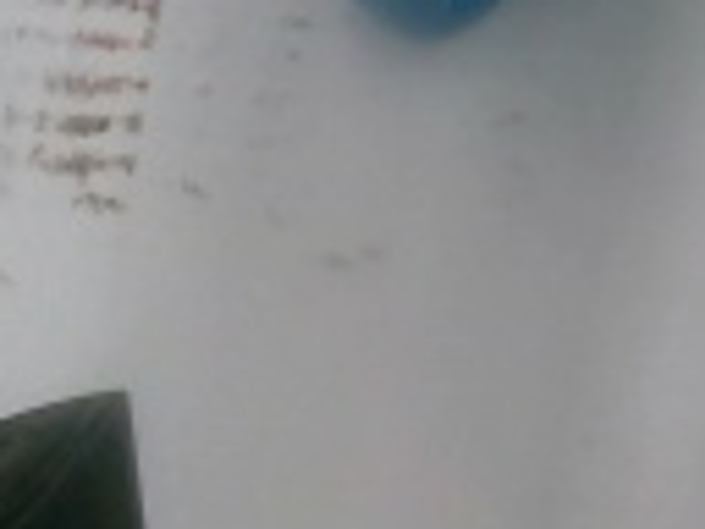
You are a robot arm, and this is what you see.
The spot at pixel (x=393, y=438) — depth? I need it in millimeters.

322

Please report the distance between the lens and the spot at pixel (x=393, y=327). I need it in millimeters.

326

Along the viewing direction, how far away is the spot at pixel (x=360, y=316)? I need it in millimeters.

328

is the spot at pixel (x=112, y=366) further away than 600 mm from cam
(yes/no)

no

depth of the spot at pixel (x=641, y=13)
I need it in millimeters.

322

Could you estimate how far the spot at pixel (x=118, y=96) is from the camera? I need it in millimeters.

351

How far into the scene is the spot at pixel (x=465, y=366), counting from the camera? I need it in millimeters.

320

What's the length of the vector from the spot at pixel (x=393, y=327) to the spot at pixel (x=393, y=438)? I need it in millimeters.

30

